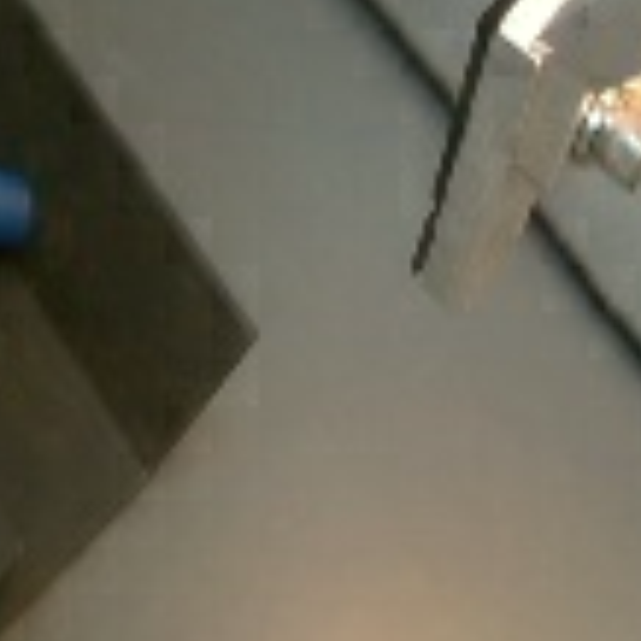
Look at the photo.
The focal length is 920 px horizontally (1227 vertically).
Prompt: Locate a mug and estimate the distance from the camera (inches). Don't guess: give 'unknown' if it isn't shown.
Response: unknown

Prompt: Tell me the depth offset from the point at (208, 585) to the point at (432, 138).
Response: I'd say 4.3 in.

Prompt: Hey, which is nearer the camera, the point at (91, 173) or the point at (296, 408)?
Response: It looks like the point at (91, 173) is nearer.

